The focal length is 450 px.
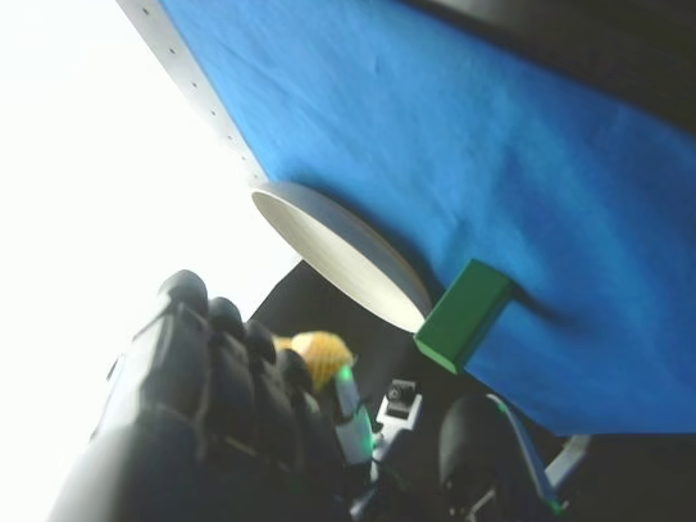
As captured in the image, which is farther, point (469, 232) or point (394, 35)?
point (469, 232)

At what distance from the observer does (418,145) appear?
18.1 centimetres

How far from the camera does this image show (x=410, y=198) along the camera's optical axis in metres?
0.223

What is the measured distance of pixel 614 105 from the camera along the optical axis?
0.105m

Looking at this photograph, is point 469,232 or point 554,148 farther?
point 469,232

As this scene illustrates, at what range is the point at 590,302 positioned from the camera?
18.3 cm

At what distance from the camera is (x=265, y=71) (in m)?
0.221

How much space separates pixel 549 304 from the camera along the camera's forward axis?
21.2cm

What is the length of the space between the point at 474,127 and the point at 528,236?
0.176 feet

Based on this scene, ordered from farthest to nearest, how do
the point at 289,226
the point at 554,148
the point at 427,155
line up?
the point at 289,226 > the point at 427,155 > the point at 554,148

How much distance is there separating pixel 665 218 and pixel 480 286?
107mm

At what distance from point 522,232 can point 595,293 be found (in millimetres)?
40

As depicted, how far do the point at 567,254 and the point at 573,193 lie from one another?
0.122 ft

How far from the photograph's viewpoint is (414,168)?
7.79 inches

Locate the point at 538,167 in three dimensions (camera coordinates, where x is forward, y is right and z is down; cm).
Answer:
(14.2, 6.1, -3.0)

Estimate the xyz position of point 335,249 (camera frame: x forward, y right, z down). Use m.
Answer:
(0.416, -0.011, -0.010)

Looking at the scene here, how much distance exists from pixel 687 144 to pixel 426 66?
7.7cm

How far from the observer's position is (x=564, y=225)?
0.155m

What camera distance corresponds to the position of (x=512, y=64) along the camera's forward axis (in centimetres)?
11.8

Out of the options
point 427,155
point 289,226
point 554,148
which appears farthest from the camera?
point 289,226

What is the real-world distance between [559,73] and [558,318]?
0.143 meters

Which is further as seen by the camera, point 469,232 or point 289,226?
point 289,226

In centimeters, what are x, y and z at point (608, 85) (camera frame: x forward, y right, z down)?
(10.3, 6.1, -4.2)
